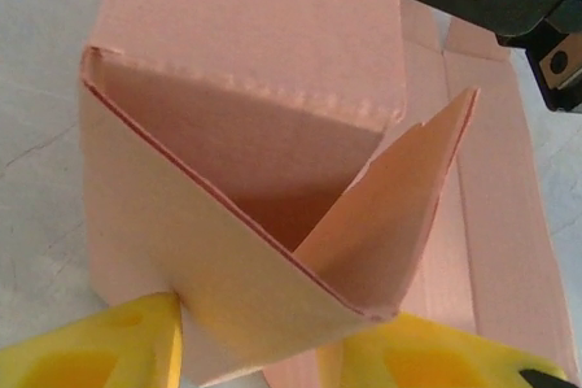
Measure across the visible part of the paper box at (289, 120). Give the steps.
Physical size: about 5.0 cm
Edges: (86, 46), (445, 178)
Size in pixels = sqrt((445 - 86)^2 + (178 - 46)^2) = 382 px
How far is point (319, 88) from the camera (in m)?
0.060
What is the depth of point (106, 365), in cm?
7.0
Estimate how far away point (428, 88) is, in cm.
24.1
